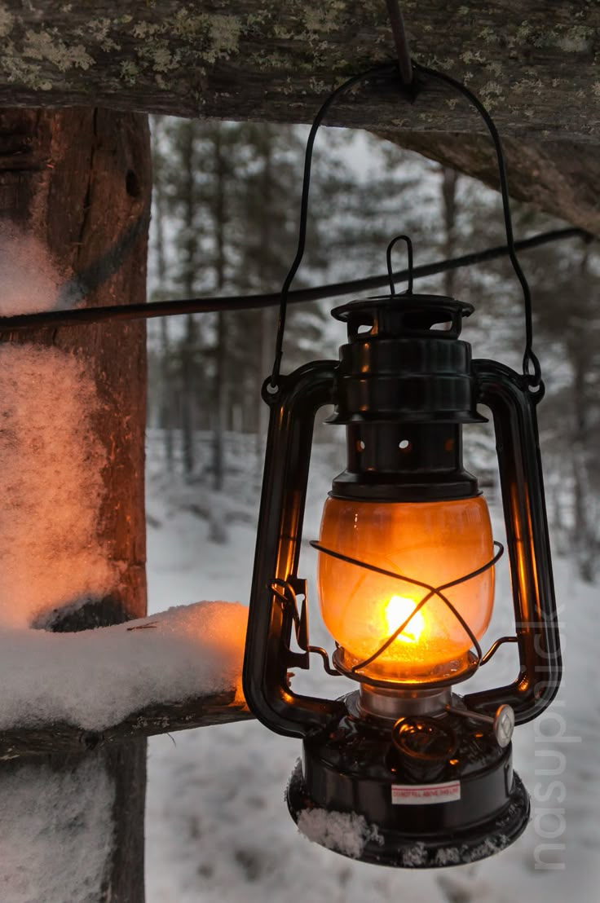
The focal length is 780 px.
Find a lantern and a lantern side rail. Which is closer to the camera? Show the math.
Lantern: at (406, 579), depth ≈ 31.6 cm
Lantern side rail: at (284, 555), depth ≈ 35.2 cm
Compare the depths: 31.6 < 35.2
Closer to the camera: lantern
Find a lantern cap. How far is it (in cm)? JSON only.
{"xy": [404, 316], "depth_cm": 34.1}
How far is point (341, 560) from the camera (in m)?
0.34
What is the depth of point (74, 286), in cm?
43.5
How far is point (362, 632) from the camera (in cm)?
33.8
